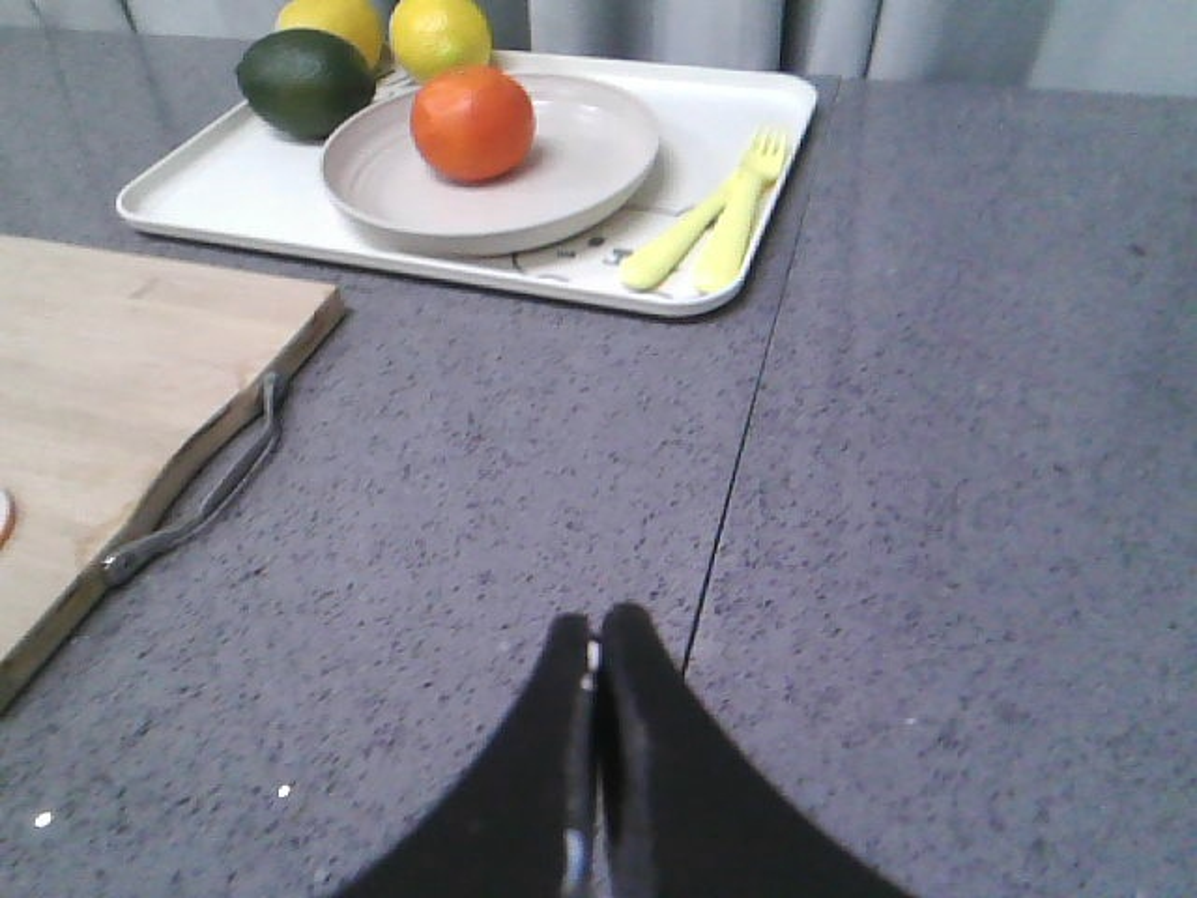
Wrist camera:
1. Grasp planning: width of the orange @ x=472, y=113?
approx. 69 millimetres
